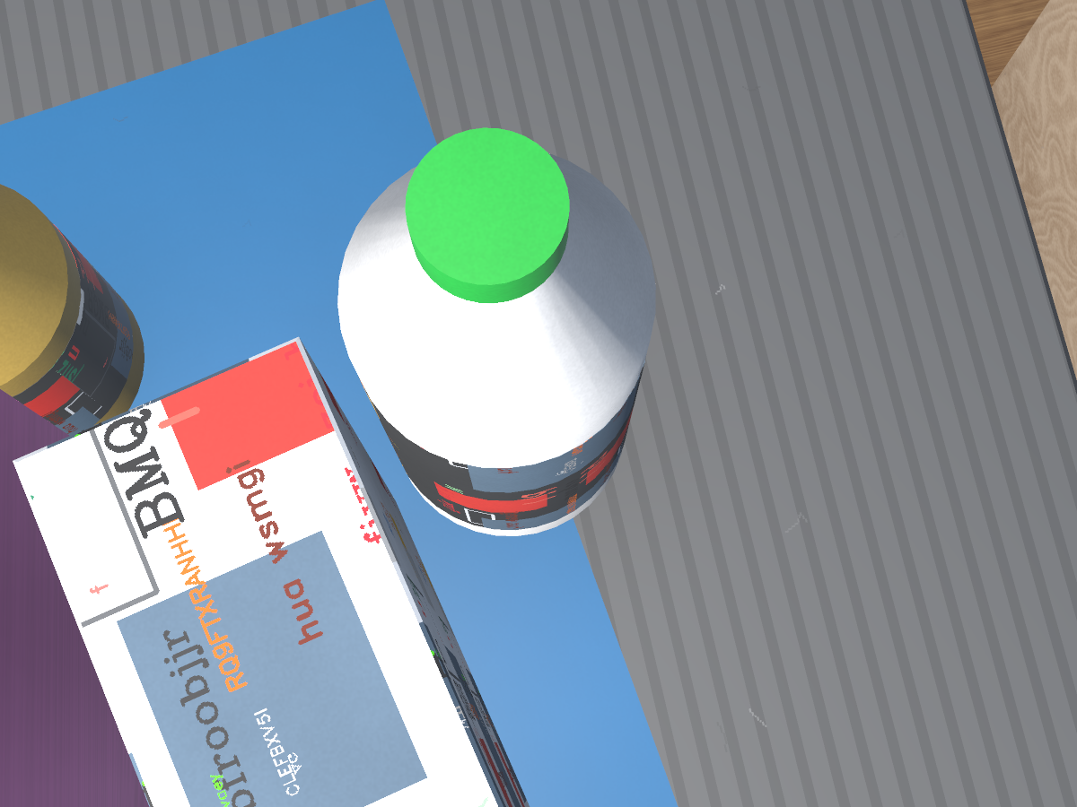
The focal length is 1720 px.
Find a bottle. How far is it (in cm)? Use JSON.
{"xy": [500, 329], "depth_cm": 33.8}
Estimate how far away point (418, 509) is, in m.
0.512
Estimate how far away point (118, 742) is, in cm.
45.3
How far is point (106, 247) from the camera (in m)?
0.529
